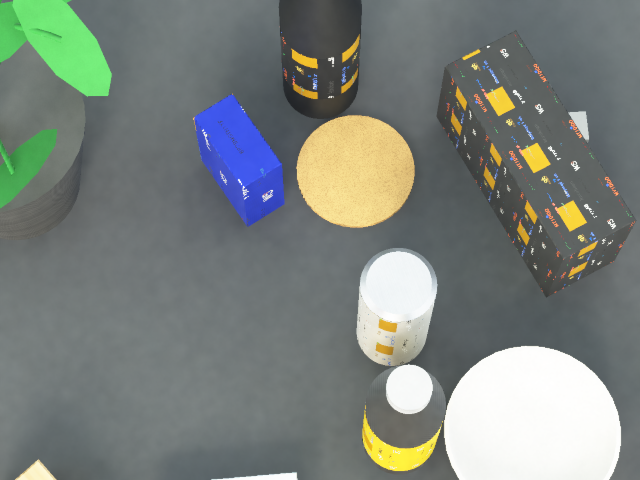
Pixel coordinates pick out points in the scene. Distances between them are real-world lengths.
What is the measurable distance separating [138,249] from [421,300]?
261 mm

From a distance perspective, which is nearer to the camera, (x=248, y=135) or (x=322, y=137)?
(x=248, y=135)

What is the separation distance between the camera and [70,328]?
50.65 inches

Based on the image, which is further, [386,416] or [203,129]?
[203,129]

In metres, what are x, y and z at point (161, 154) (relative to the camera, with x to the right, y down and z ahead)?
(-0.125, -0.067, 1.330)

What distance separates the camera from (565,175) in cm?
121.8

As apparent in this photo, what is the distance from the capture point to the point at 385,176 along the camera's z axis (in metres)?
1.320

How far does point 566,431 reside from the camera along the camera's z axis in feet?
4.124

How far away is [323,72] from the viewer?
1253 mm

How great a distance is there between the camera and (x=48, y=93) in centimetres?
121.3

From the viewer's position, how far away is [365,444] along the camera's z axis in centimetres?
123.0

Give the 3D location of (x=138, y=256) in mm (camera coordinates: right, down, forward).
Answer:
(-140, 13, 1304)

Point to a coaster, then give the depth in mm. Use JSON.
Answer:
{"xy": [355, 171], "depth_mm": 1321}

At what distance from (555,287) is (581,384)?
77 mm

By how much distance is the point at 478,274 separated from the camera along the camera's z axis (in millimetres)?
1299

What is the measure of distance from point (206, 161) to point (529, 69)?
0.848 ft

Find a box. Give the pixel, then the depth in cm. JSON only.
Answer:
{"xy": [240, 160], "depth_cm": 123.2}

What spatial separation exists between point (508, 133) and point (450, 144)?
109 mm
